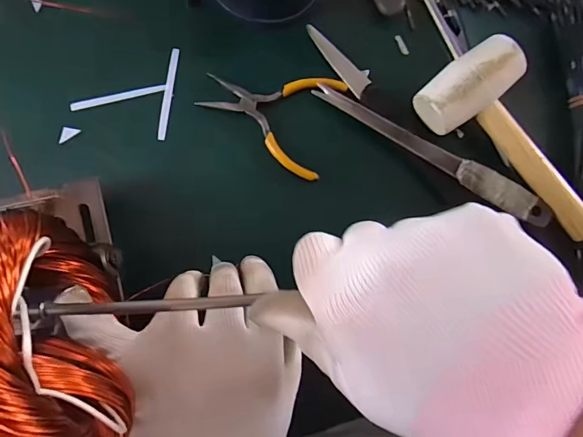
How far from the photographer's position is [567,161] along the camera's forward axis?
336 millimetres

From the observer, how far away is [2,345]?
0.463ft

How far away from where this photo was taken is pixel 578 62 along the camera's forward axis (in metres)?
0.328

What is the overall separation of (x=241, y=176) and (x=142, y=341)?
168 millimetres

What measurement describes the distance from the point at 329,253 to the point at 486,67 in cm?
22.2

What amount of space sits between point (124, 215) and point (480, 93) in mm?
307

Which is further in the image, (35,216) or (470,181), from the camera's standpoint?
(470,181)

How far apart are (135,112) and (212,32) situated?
95 millimetres

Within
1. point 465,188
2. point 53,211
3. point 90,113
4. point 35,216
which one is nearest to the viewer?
point 35,216

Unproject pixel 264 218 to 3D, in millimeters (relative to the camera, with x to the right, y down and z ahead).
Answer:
(-24, 0, 348)

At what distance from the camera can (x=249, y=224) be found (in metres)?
0.350

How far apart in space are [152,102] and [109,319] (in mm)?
188

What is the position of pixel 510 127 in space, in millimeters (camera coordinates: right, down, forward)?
(171, -72, 311)

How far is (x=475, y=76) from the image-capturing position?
0.967ft

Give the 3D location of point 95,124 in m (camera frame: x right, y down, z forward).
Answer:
(-0.169, -0.081, 0.347)

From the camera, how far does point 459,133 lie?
1.115ft

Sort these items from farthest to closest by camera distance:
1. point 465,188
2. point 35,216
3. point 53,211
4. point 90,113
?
1. point 90,113
2. point 465,188
3. point 53,211
4. point 35,216

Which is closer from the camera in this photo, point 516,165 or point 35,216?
point 35,216

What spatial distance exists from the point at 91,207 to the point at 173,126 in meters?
0.095

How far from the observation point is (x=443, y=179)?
32.1cm

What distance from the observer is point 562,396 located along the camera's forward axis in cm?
12.6

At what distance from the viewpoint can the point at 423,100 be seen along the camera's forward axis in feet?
1.021

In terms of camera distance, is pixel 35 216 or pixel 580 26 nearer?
pixel 35 216
